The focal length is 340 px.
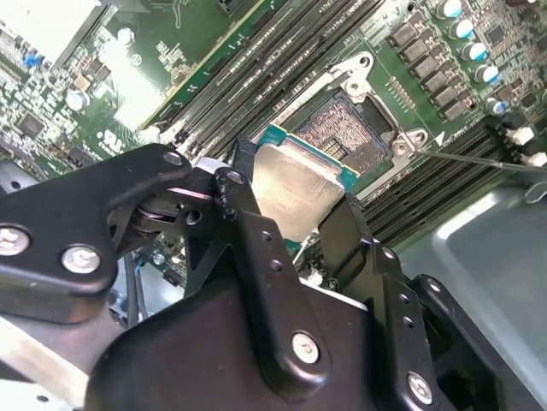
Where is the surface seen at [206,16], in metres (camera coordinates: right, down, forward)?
(-0.033, -0.094, 0.169)

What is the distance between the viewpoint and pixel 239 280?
78 millimetres

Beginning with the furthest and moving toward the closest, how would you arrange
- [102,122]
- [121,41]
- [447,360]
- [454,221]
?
1. [454,221]
2. [102,122]
3. [121,41]
4. [447,360]

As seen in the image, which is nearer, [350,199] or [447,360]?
[447,360]

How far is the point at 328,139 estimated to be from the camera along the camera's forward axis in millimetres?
195

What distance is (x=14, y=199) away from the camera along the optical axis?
0.063 metres

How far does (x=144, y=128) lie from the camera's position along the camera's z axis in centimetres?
16.2

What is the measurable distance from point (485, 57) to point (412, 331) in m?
0.166

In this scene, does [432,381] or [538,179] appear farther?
[538,179]

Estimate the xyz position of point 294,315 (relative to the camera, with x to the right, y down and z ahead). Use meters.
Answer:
(0.004, 0.022, 0.067)

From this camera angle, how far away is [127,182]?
0.084m

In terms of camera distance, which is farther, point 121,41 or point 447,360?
point 121,41

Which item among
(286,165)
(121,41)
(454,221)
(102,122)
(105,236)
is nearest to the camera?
(105,236)

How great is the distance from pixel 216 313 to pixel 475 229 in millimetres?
201

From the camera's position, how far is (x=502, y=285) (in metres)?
0.175

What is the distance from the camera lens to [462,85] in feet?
0.608

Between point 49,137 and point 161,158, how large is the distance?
139mm

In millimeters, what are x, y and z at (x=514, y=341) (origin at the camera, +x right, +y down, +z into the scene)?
(112, 63, 154)

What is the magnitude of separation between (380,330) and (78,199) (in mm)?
75

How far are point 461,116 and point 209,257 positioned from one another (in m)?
0.172

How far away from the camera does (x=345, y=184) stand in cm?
14.5

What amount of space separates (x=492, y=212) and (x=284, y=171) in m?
0.154

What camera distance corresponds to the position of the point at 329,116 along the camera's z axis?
7.44 inches
